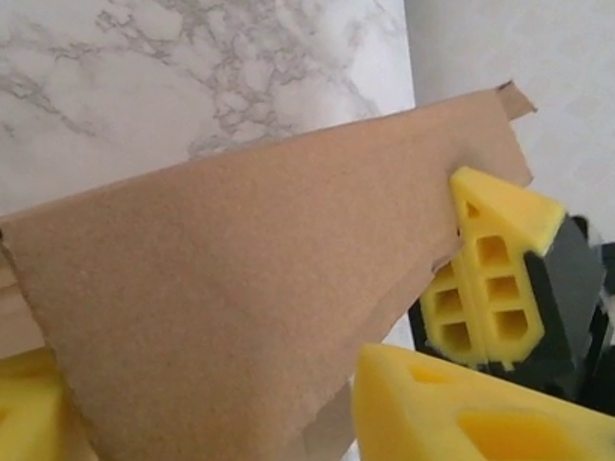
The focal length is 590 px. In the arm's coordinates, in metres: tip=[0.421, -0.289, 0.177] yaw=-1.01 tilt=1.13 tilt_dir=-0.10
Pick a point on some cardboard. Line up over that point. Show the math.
Cardboard: pixel (205, 296)
Where the gripper would land: (231, 371)
Offset right in the picture ≈ -0.009 m
Offset up in the picture ≈ 0.010 m
Picture right, in the arm's axes = (cos(yaw), sin(yaw)) = (cos(-1.01), sin(-1.01)) = (0.532, -0.847)
Picture up, in the arm's axes = (-sin(yaw), cos(yaw)) = (0.847, 0.532)
Move = offset right · picture right + offset up · picture up = -0.009 · (0.532, -0.847) + 0.010 · (0.847, 0.532) = (0.004, 0.013) m
New position = tip + move = (0.421, -0.289) + (0.004, 0.013) = (0.425, -0.276) m
Length of the move = √(0.004² + 0.013²) = 0.014 m
Lined up before the move (within 0.02 m)? 0.014 < 0.02, so yes
